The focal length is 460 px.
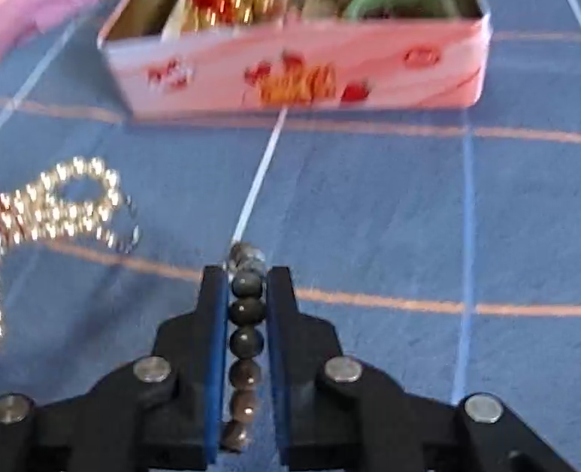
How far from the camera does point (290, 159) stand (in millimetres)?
207

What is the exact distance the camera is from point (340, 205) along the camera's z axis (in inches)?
7.46

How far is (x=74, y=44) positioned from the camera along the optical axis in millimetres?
285

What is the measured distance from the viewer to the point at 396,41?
0.187 metres

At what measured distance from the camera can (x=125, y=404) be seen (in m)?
0.071

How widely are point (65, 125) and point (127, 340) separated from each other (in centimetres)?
14.9

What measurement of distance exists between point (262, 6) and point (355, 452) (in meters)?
0.261

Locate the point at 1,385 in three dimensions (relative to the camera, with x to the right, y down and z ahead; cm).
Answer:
(-11.2, 6.5, 15.2)

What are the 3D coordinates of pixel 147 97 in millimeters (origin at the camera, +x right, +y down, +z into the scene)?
(-75, -73, 228)

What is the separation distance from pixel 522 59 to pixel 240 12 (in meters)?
0.171

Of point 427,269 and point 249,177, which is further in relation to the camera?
point 249,177

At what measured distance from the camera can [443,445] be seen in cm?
7.1

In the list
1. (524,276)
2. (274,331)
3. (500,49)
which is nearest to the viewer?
(274,331)

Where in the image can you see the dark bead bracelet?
(243, 347)

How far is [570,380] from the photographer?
0.430 feet

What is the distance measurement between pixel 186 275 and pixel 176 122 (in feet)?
0.316

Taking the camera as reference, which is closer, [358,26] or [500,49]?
[358,26]

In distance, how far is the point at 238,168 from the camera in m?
0.209
